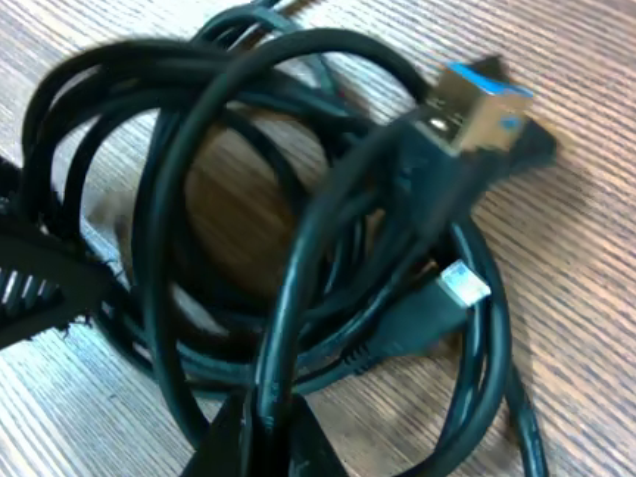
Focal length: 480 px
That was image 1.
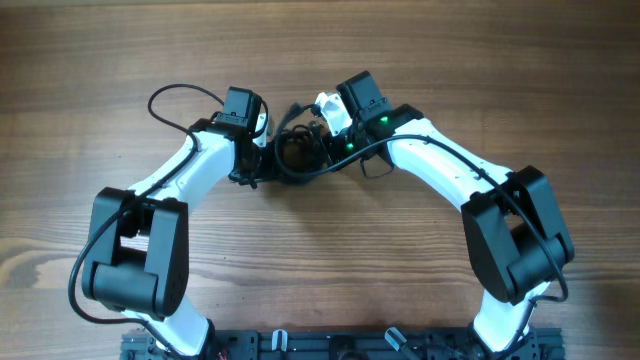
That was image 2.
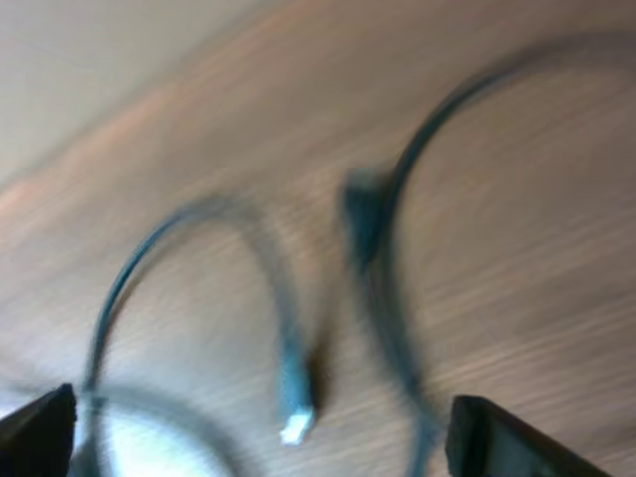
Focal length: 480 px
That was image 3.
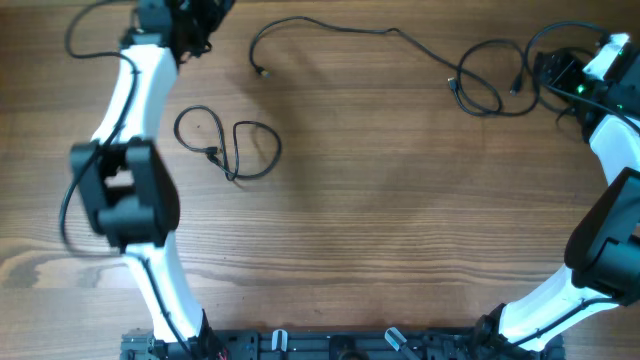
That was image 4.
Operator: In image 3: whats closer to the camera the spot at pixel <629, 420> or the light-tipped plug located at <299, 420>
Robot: spot at pixel <629, 420>
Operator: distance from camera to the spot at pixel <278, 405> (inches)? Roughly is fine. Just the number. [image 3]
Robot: 8
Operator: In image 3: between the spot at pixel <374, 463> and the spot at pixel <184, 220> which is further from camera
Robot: spot at pixel <184, 220>
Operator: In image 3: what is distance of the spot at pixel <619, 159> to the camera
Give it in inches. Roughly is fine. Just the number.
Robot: 8
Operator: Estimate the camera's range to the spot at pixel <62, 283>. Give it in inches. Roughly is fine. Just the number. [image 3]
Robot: 11
